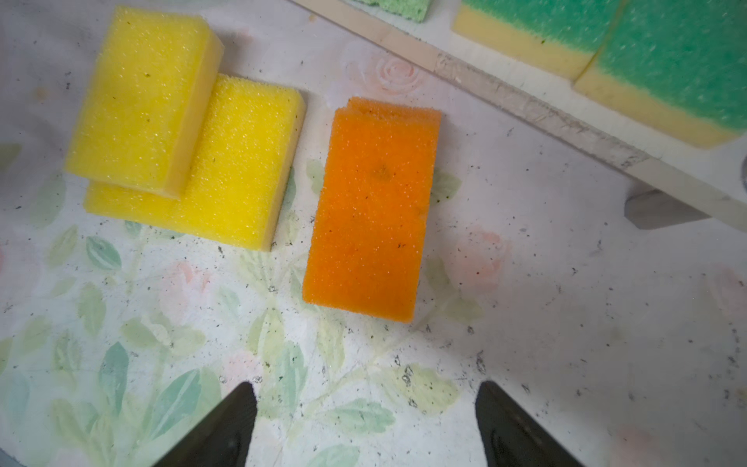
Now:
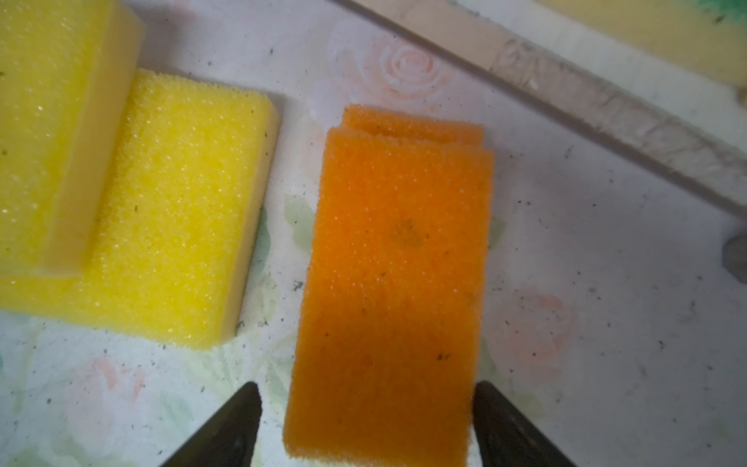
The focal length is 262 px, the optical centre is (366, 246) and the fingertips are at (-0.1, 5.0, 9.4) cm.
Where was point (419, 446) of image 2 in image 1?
[384, 301]
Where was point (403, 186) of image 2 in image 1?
[380, 144]
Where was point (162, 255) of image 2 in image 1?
[229, 189]
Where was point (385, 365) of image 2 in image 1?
[364, 251]
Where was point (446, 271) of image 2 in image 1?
[405, 195]
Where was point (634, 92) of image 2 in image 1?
[509, 83]
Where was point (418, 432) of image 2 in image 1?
[384, 292]
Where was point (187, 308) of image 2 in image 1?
[243, 222]
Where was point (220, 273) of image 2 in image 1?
[264, 201]
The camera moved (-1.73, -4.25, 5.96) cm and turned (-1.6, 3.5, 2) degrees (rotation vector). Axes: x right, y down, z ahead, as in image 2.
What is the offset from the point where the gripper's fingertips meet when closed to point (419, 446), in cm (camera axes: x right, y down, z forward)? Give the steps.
In image 1: (384, 301)
Lens distortion: small
Corrected for the turn = (384, 301) rotated by (1.6, -3.5, -2) degrees = (370, 293)
Disparity in y = 293 − 446 = -153 px
Pixels from centre = 293 − 246 = 47 px
Depth = (focal length × move down − pixels from centre × move ahead) / disparity = (262 × (-4.25) − 47 × 5.96) / (-153) = (-1113.5 − 280.12) / (-153) = -1393.62 / (-153) = 9.1 cm
Right of the camera ≈ 1.9 cm
Down from the camera ≈ 6.5 cm
Offset = (right, down, depth) − fingertips = (1.9, 6.5, 9.1) − (-0.1, 5.0, 9.4) = (2.0, 1.5, -0.3) cm
Between the fingers? maybe
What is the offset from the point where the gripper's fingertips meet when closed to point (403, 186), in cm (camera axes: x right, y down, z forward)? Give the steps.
In image 1: (380, 144)
Lens distortion: small, but non-square pixels can throw off triangulation
Estimated depth ≈ 10.0 cm
Right of the camera ≈ 1.4 cm
Down from the camera ≈ -2.1 cm
Offset = (right, down, depth) − fingertips = (1.4, -2.1, 10.0) − (-0.1, 5.0, 9.4) = (1.5, -7.1, 0.6) cm
Between the fingers? no
